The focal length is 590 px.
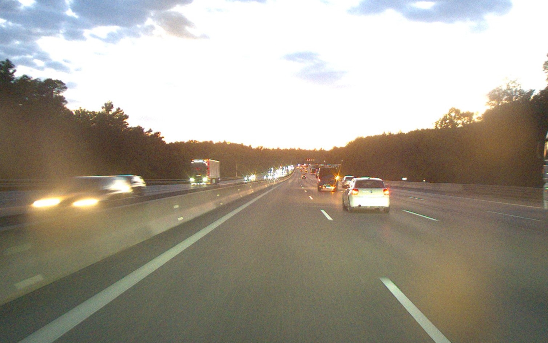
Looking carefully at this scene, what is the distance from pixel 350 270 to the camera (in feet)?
31.2

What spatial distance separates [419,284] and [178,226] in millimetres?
10209

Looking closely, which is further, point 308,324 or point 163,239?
point 163,239

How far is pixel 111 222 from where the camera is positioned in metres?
11.6

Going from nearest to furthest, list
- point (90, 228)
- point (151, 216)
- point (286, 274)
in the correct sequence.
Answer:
1. point (286, 274)
2. point (90, 228)
3. point (151, 216)

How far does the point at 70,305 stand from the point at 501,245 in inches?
375

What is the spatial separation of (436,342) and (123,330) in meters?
3.02

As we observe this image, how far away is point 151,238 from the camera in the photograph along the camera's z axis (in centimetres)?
1398

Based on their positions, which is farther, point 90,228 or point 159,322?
point 90,228

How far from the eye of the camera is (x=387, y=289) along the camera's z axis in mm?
7870

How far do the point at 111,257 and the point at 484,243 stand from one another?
8.13 metres

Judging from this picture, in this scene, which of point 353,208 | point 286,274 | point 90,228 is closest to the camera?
point 286,274

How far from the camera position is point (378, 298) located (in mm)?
7318

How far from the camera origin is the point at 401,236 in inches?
583

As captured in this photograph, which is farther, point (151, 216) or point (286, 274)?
point (151, 216)

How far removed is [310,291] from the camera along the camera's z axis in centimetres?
781

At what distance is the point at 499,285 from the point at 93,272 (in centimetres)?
607

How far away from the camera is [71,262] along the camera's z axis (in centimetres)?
910

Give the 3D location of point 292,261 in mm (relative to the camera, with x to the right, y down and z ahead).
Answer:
(334, 1527, 10512)

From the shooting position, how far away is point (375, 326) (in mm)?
5991

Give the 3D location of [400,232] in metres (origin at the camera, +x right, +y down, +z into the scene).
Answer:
(3.47, 1.58, 15.96)

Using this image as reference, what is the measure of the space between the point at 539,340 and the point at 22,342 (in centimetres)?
480

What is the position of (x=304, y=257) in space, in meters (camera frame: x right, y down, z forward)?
(0.57, 1.53, 10.92)
